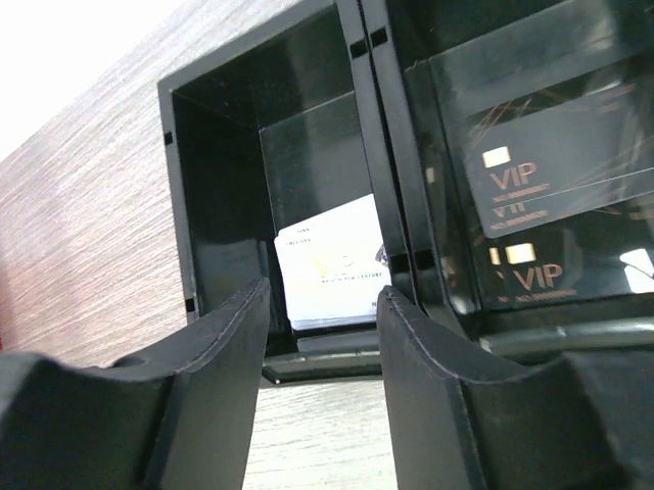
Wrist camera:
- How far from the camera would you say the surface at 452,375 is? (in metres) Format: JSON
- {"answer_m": 0.066}
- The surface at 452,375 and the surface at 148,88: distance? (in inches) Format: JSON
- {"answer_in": 14.2}
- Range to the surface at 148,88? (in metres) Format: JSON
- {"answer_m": 0.340}
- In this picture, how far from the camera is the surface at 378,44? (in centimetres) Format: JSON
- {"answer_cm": 15.5}
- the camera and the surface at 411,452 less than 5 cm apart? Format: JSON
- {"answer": false}
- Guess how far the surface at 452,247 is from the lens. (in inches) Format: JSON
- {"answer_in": 6.6}
